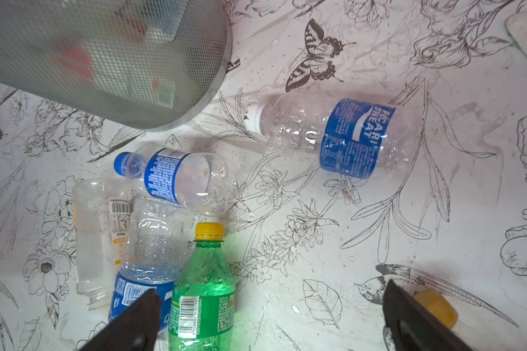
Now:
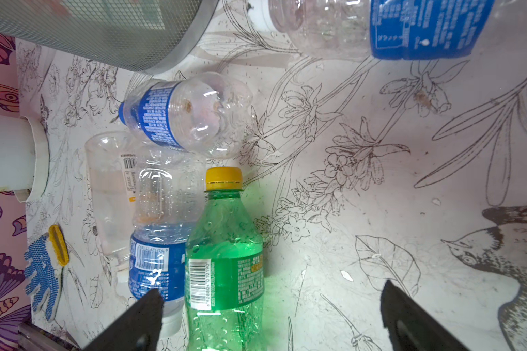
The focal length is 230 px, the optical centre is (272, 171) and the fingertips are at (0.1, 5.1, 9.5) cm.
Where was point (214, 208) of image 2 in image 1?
[202, 255]
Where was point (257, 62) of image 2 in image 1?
[242, 144]
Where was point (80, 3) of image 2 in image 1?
[106, 81]
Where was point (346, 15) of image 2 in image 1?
[307, 144]
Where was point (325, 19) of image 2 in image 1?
[294, 141]
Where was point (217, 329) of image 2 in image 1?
out of view
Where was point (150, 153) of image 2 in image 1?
[148, 205]
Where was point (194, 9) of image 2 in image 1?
[198, 98]
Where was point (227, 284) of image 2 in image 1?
[210, 316]
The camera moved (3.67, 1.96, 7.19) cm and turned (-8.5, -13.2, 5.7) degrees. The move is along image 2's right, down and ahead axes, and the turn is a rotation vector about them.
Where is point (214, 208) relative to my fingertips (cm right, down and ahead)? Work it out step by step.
Match in image 1: (202, 255)
Lens distortion: small
Corrected for the turn = (202, 255) rotated by (8.5, 13.2, -5.7) degrees = (265, 219)
Parallax in x = 265 - 214 = 51 px
Pixels from centre = 265 - 272 = -7 px
Depth = (focal length × move right - pixels from centre × move ahead) / parallax = (230 × 3.67 - (-7) × 7.19) / 51 = (844.1 - (-50.33)) / 51 = 894.43 / 51 = 17.5 cm
Right of the camera ≈ -4.4 cm
Down from the camera ≈ 2.6 cm
From the fingertips = (right, down, depth) - fingertips = (-4.4, 2.6, 17.5) - (0.1, 5.1, 9.5) = (-4.5, -2.5, 8.0) cm
Between the fingers? no
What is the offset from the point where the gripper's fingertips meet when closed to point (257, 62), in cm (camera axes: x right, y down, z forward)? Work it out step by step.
Match in image 1: (242, 144)
Lens distortion: small, but non-square pixels can throw off triangulation
Depth by eye ≈ 20.6 cm
Right of the camera ≈ -1.3 cm
Down from the camera ≈ -9.1 cm
From the fingertips = (right, down, depth) - fingertips = (-1.3, -9.1, 20.6) - (0.1, 5.1, 9.5) = (-1.4, -14.2, 11.1) cm
Between the fingers? no
